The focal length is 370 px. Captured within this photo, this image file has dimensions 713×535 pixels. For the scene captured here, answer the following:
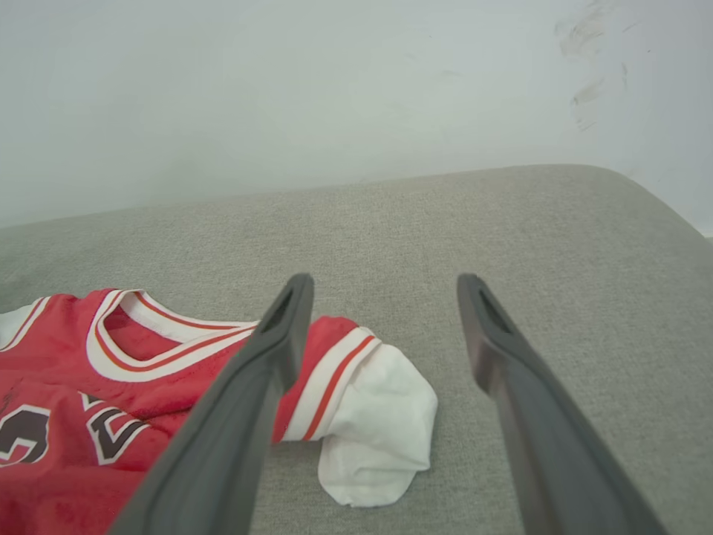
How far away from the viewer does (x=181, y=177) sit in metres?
0.627

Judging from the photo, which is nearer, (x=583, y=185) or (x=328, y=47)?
(x=583, y=185)

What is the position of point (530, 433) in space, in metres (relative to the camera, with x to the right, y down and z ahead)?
(0.032, 0.030, 0.063)

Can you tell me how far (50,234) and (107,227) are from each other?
7.4 cm

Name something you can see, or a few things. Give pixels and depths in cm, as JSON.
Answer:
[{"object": "white wall", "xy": [278, 89], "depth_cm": 52.9}]

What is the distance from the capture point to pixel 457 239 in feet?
1.043

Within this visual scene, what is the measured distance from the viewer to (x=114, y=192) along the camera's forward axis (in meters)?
0.652

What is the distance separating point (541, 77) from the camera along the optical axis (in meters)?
0.503

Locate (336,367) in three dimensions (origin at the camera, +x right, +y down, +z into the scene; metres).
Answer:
(-0.010, 0.051, 0.185)

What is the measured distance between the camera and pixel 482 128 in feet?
1.828

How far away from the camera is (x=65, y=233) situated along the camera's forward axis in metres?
0.432

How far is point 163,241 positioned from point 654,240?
467 mm

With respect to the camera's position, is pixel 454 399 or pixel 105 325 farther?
pixel 105 325

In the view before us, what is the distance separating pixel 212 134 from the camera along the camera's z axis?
22.69 inches

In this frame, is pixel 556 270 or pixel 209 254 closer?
pixel 556 270

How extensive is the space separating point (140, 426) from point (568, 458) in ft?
0.662

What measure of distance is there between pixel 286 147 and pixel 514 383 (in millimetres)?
577

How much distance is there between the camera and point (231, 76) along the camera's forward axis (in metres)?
0.520
